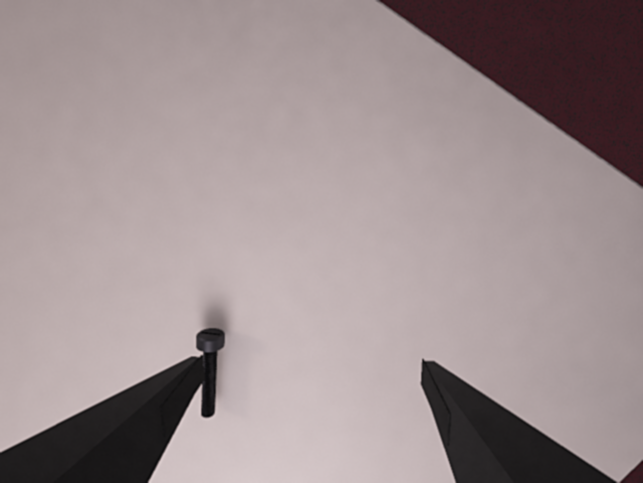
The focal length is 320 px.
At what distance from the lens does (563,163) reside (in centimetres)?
19.5

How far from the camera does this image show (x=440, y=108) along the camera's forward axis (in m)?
0.19

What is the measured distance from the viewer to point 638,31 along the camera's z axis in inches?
38.30

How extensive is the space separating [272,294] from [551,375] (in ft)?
0.66

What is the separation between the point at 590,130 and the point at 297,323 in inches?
49.97

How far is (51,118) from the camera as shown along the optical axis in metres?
0.21

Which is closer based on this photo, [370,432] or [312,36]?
[312,36]

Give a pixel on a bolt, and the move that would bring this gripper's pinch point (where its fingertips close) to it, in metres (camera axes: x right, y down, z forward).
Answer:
(209,347), offset (-0.070, 0.020, 0.085)

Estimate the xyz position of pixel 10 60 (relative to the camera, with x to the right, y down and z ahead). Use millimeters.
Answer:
(-201, -116, 205)

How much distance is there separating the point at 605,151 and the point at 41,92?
1400mm

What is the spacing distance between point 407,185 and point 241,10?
147 millimetres

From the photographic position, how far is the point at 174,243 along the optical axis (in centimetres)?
21.9

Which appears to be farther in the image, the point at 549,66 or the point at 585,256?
the point at 549,66

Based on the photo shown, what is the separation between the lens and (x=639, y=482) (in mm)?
1230

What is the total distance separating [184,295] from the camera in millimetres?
225

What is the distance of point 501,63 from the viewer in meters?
1.01

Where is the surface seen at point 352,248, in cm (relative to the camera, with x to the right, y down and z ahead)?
(2.1, 0.4, 21.2)
